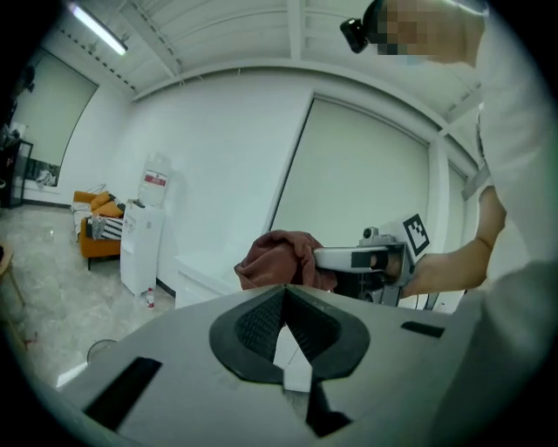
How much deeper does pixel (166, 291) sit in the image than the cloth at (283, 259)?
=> Approx. 36.2 inches.
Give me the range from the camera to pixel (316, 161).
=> Approx. 44.4 inches.
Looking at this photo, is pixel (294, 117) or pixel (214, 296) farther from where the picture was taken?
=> Pixel (294, 117).
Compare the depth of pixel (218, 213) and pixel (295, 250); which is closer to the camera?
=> Pixel (295, 250).
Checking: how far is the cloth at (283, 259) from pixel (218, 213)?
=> Approx. 40.0 inches.
